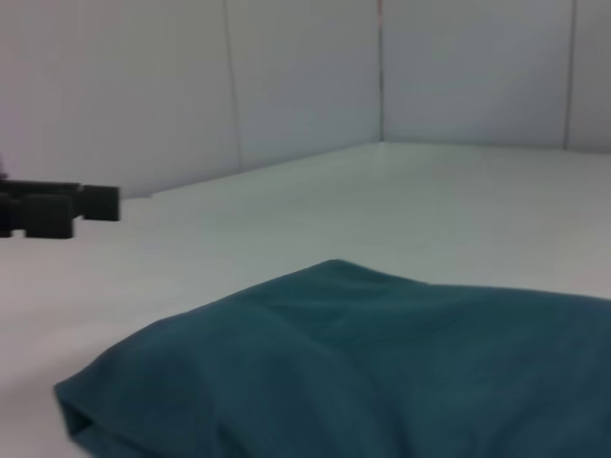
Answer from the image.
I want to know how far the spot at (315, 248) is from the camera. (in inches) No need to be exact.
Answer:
22 in
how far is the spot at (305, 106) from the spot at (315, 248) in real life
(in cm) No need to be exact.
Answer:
60 cm
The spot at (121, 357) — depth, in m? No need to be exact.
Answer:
0.36 m
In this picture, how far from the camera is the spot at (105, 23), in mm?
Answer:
812 mm
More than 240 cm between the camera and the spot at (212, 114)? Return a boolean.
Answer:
false
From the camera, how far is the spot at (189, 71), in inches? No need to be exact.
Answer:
36 in
